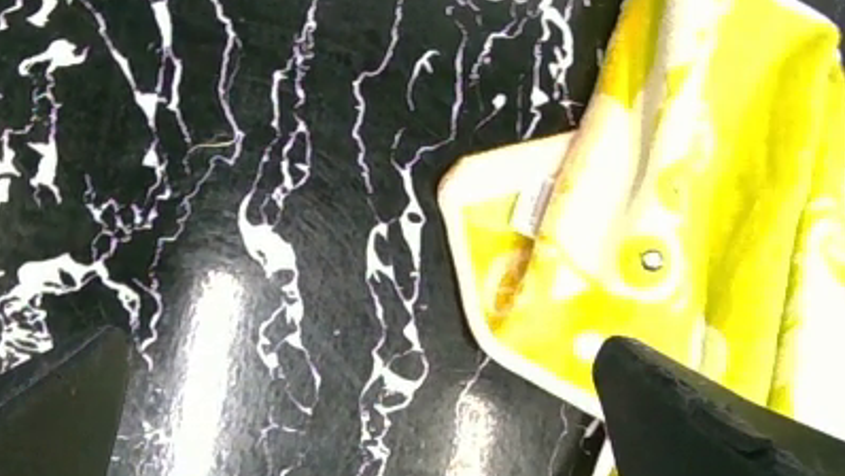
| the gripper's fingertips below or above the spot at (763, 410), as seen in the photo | above |
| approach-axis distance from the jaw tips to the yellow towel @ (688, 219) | 16 cm |
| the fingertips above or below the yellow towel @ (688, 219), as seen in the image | below |
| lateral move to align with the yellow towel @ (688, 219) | 14 cm to the right |
